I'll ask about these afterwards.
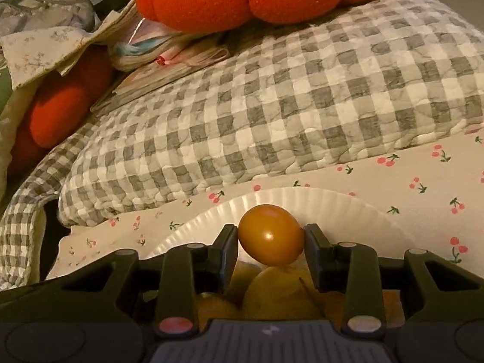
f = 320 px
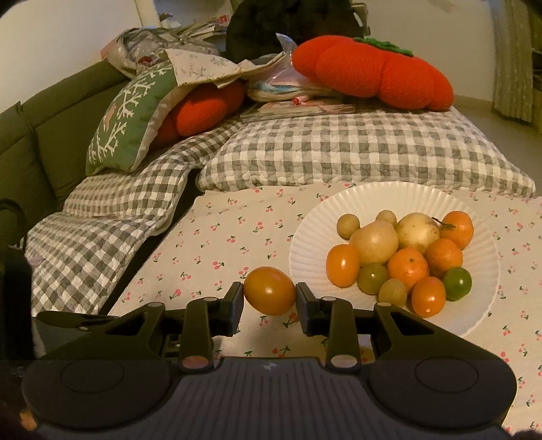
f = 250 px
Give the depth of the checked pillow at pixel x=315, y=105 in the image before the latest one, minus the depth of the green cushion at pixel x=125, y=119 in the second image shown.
-16.6 centimetres.
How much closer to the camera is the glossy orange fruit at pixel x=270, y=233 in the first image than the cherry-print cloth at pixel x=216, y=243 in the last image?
20.8 centimetres.
